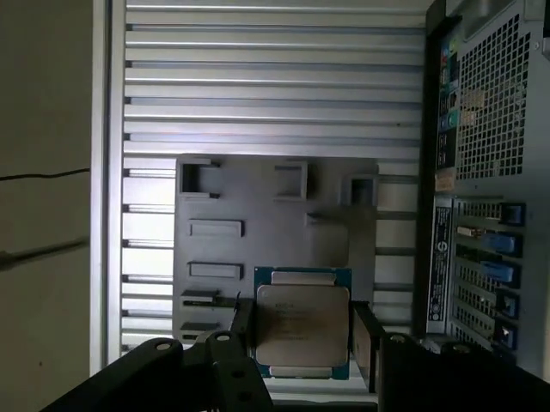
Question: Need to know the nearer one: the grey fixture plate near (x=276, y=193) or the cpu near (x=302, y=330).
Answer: The cpu.

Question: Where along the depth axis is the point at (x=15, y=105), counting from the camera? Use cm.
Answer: About 119.2 cm.

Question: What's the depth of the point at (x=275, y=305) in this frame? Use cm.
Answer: About 15.6 cm.

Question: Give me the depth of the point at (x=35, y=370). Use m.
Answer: About 1.235 m.

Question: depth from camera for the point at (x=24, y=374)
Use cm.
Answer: About 123.8 cm.

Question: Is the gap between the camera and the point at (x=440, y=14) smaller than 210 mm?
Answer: No.

